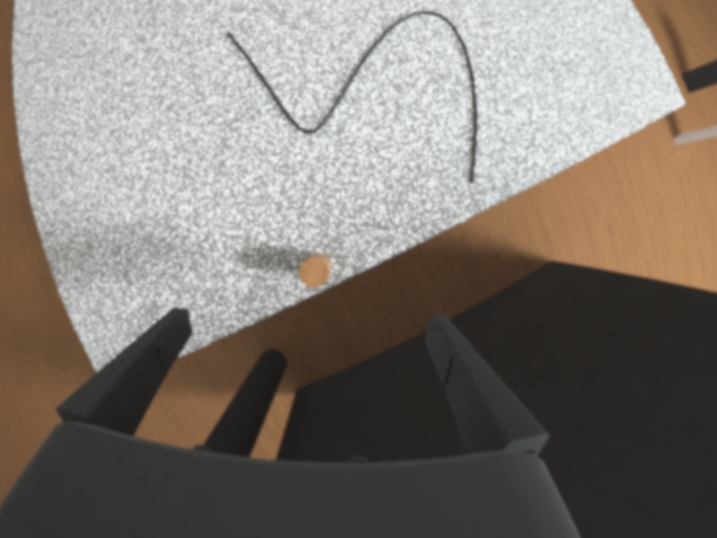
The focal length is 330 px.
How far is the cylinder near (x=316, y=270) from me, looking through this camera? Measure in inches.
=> 9.4
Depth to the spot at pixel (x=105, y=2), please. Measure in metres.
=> 0.237
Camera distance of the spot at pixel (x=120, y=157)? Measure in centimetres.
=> 26.9
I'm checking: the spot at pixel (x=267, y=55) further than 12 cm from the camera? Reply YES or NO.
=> YES
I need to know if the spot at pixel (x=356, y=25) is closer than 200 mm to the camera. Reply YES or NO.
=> NO
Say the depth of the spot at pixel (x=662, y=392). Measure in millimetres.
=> 304
